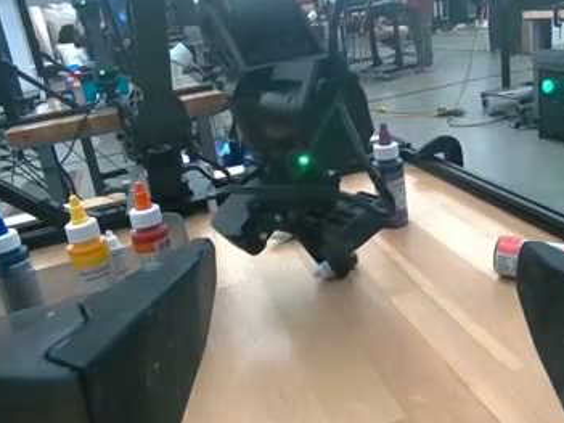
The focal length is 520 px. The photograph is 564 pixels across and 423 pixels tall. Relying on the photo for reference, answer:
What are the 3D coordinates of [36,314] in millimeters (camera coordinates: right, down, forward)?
(-176, 73, 388)

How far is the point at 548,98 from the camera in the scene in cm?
312.7

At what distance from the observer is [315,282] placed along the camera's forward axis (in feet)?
1.67

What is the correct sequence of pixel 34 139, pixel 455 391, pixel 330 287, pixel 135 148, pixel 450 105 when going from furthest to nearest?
1. pixel 450 105
2. pixel 34 139
3. pixel 135 148
4. pixel 330 287
5. pixel 455 391

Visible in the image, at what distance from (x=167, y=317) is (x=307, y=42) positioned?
359 millimetres

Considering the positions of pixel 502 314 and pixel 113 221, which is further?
pixel 113 221

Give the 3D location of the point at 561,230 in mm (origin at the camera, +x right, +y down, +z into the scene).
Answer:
(279, 19, 498)

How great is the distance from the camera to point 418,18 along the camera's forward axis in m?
4.38

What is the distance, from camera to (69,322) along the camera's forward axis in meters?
0.07

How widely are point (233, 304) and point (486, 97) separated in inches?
147.06

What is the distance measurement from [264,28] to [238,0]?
0.03 meters

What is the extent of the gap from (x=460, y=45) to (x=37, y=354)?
5.11m

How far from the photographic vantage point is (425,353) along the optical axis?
385 mm

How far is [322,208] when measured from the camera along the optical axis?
0.43 m

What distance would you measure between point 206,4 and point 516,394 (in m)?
0.36

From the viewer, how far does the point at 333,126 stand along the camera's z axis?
14.44 inches

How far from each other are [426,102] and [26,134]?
307.5 centimetres

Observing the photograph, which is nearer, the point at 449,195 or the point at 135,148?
the point at 449,195

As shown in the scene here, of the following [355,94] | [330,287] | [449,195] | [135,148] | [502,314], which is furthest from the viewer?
[135,148]

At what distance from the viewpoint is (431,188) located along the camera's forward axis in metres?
0.69

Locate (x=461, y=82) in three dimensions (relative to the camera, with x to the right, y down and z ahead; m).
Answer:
(1.491, -1.062, 4.148)

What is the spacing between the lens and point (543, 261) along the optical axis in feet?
0.31

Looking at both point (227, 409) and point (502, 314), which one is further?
point (502, 314)
